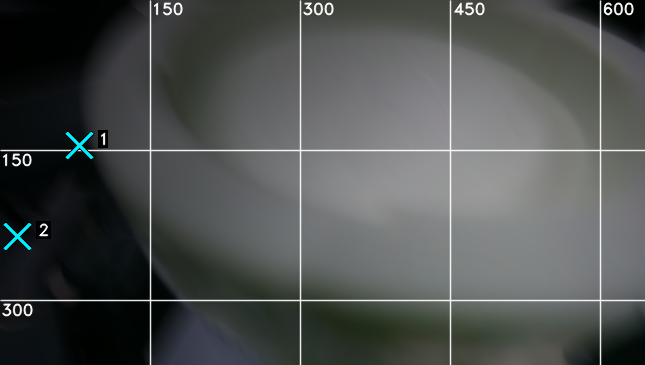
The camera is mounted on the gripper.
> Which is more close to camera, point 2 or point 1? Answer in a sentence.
I'd say point 1.
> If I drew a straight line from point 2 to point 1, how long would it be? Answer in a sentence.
That's roughly 22.6 inches.
